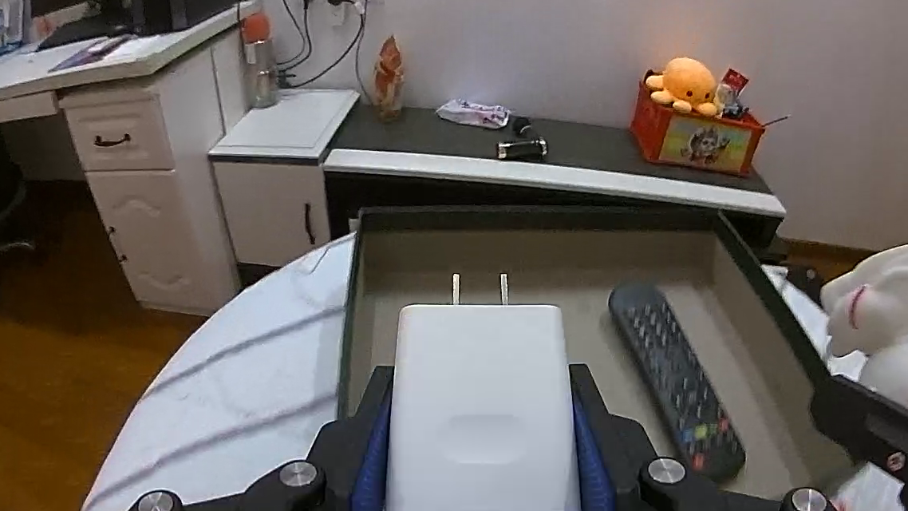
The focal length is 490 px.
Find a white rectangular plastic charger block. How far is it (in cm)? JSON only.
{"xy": [480, 406], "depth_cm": 10.3}
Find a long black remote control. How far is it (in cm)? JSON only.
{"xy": [707, 442], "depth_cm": 24.7}
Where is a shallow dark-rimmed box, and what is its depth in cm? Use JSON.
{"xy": [560, 255], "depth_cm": 36.4}
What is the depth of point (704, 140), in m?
1.17
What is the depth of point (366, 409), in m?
0.10
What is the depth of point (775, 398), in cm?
28.1
